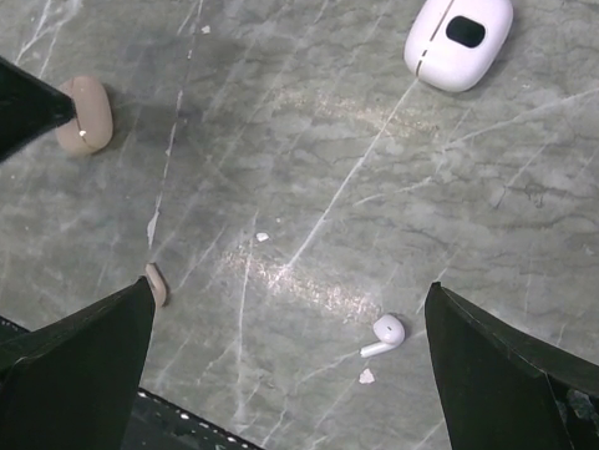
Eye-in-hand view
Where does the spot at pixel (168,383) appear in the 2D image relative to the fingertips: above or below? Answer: Below.
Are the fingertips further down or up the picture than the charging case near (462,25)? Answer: Down.
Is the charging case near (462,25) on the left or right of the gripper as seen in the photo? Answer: Right.
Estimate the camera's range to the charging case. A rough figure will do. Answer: 24 centimetres.
